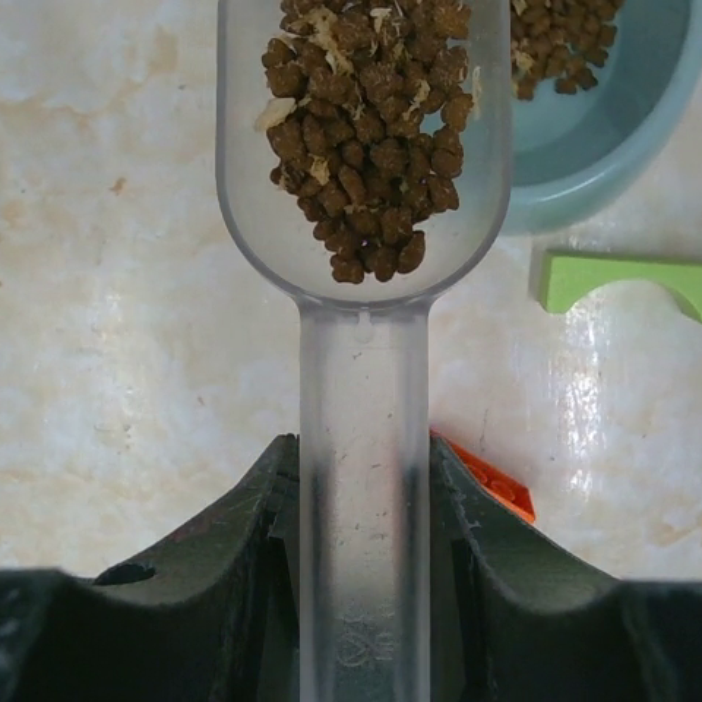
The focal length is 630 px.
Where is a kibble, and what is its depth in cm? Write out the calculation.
Location: (366, 62)
Edges: (269, 141), (461, 141)
Apparent span = 461 − 269 = 192 px
Physical span ≈ 3.6 cm
Distance = focal length × physical span / apparent span = 630 × 3.6 / 192 = 11.8 cm
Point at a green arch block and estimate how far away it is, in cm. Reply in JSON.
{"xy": [576, 274], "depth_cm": 27.1}
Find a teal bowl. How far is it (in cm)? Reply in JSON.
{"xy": [590, 135], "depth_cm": 25.9}
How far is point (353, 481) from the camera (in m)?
0.117
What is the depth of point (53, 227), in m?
0.316
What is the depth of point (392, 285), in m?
0.117
